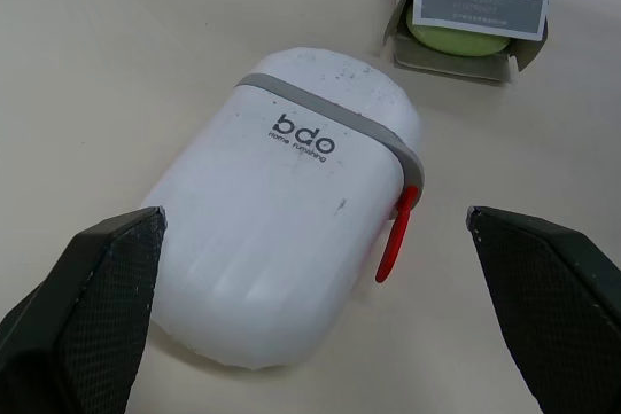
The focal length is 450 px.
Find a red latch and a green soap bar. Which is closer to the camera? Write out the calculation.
Red latch: pixel (410, 192), depth ~ 14.5 cm
Green soap bar: pixel (451, 41), depth ~ 22.0 cm
Compare the depths: 14.5 < 22.0
Answer: red latch
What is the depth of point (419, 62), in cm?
22.9
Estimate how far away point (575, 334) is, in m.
0.066
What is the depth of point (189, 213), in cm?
11.9
